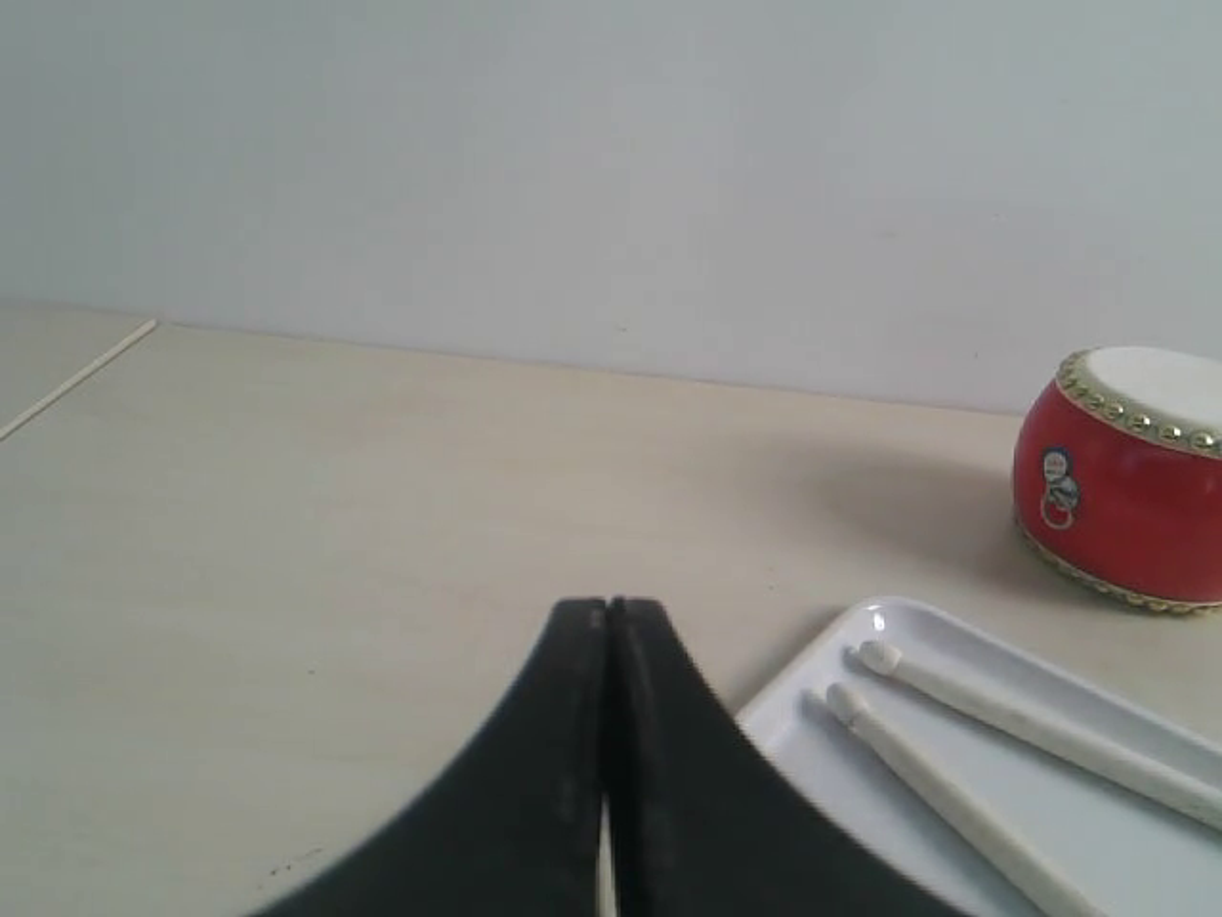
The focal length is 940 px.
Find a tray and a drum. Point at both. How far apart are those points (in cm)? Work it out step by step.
Tray: pixel (1146, 870), depth ~ 34.6 cm
Drum: pixel (1127, 478), depth ~ 46.1 cm
Difference in the image plane ~ 14.7 cm
Depth difference = 46.1 - 34.6 = 11.5 cm
Straight-line distance = sqrt(difference in the image plane**2 + depth difference**2) = sqrt(14.7**2 + 11.5**2) = 18.7 cm
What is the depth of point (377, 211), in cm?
66.0
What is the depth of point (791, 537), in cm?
52.3
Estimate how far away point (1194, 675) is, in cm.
44.9
